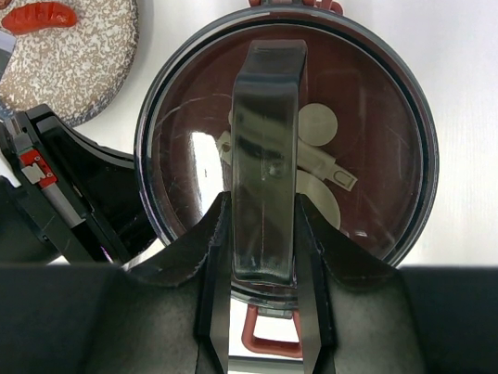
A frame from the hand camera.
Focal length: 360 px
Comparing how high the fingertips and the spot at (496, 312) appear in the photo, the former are higher.
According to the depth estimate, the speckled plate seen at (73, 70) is 0.441 m from the camera.
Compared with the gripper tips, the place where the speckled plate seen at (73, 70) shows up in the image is higher.
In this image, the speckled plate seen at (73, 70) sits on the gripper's left.
